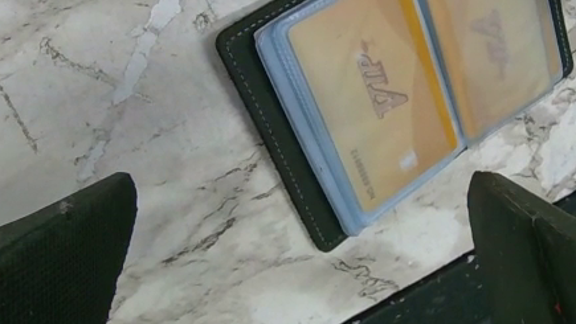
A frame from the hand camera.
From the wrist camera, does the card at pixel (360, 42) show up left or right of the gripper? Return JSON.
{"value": "right"}
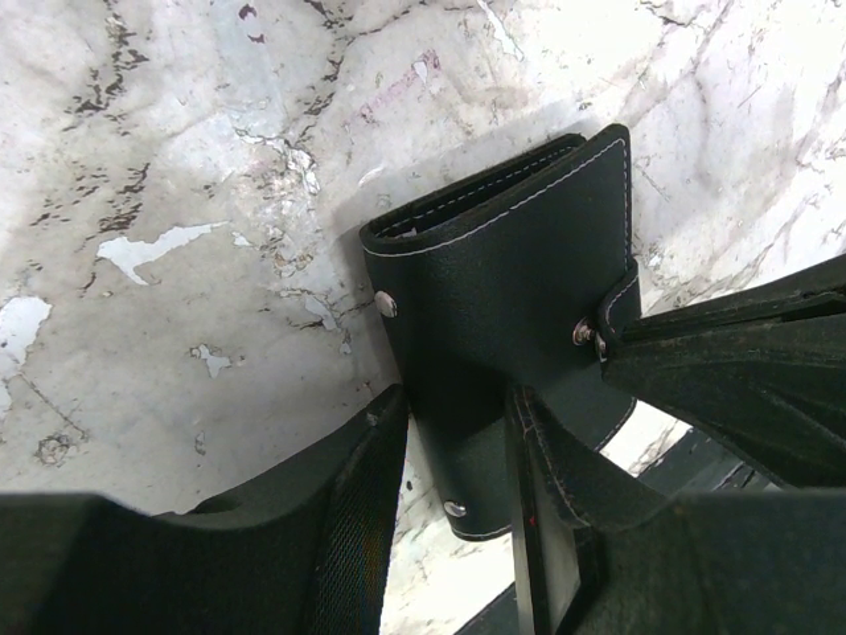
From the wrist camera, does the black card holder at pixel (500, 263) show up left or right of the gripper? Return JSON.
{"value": "right"}
